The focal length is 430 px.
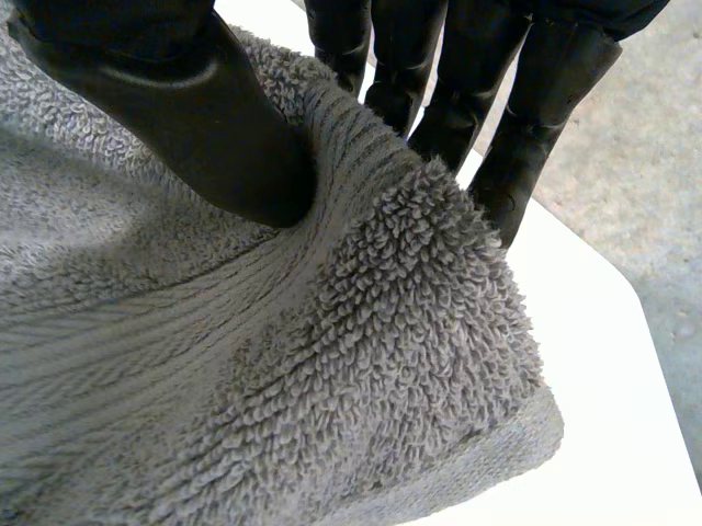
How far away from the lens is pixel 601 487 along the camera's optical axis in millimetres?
275

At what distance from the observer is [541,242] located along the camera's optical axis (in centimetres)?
50.3

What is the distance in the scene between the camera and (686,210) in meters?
0.548

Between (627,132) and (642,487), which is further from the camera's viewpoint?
(627,132)

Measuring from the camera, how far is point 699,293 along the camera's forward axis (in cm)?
58.3

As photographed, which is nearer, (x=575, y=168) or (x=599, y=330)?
(x=599, y=330)

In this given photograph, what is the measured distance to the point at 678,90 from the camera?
49.9 cm

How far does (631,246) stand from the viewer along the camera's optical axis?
591mm

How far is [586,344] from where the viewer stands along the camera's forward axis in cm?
38.7

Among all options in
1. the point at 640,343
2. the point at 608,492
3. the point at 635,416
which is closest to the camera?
the point at 608,492

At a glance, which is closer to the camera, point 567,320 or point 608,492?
point 608,492

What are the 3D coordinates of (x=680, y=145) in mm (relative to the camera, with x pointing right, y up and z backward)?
(405, 139, -520)

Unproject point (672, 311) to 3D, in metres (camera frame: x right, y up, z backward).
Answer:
(0.462, -0.074, -0.607)

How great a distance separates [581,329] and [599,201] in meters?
0.261

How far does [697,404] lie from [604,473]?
20.43 inches

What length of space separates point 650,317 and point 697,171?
0.215m

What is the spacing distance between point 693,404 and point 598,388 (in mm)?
458

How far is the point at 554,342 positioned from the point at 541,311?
3.3 cm

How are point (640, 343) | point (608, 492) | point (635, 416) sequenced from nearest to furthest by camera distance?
point (608, 492), point (635, 416), point (640, 343)

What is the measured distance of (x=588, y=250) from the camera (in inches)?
23.13

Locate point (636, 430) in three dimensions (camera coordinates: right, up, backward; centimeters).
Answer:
(23.0, -13.6, -34.0)

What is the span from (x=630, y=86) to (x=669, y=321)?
1.109 ft

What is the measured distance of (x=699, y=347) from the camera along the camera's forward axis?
61.4cm
